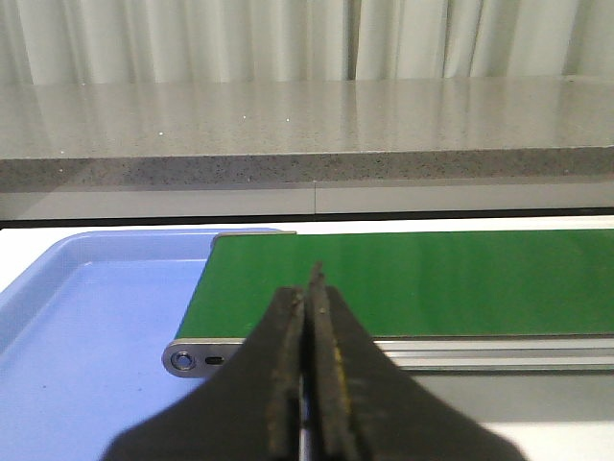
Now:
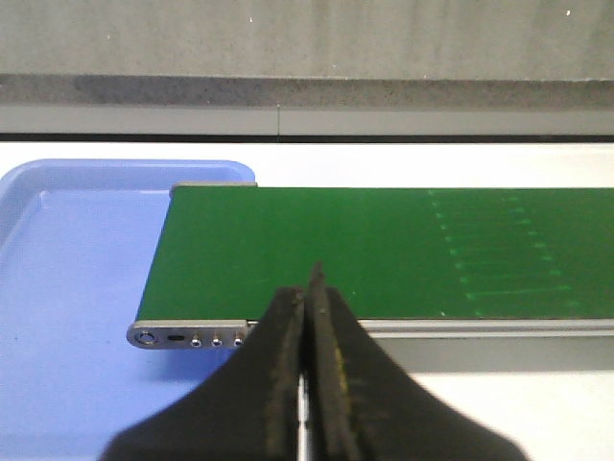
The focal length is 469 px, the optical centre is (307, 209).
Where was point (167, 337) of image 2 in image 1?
[205, 360]
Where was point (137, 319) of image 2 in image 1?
[175, 338]
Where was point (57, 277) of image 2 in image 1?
[93, 331]
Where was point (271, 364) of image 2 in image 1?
on the gripper
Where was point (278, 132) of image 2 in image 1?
[315, 210]
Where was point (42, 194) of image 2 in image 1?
[88, 264]
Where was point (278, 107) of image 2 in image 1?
[315, 183]
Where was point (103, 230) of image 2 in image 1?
[142, 291]
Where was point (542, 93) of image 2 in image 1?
[574, 161]
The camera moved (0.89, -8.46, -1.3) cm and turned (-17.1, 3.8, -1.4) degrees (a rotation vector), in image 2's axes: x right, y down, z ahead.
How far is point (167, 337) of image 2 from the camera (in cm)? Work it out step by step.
Match in image 1: (205, 360)
Lens distortion: small
Without the rotation = (205, 360) rotated by (17.1, -3.8, 1.4) degrees = (176, 214)
Disparity in y = 214 − 337 = -123 px
Pixels from centre = 214 − 209 = 5 px
Depth = (focal length × move down − pixels from centre × move ahead) / disparity = (469 × (-8.46) − 5 × (-1.3)) / (-123) = (-3967.74 − (-6.5)) / (-123) = -3961.24 / (-123) = 32.2 cm
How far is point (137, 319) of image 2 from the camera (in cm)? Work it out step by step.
Match in image 1: (175, 338)
Lens distortion: small
Without the rotation = (175, 338) rotated by (17.1, -3.8, 1.4) degrees = (144, 192)
Disparity in y = 192 − 319 = -127 px
Pixels from centre = 192 − 209 = -17 px
Depth = (focal length × move down − pixels from centre × move ahead) / disparity = (469 × (-8.46) − (-17) × (-1.3)) / (-127) = (-3967.74 − 22.1) / (-127) = -3989.84 / (-127) = 31.4 cm
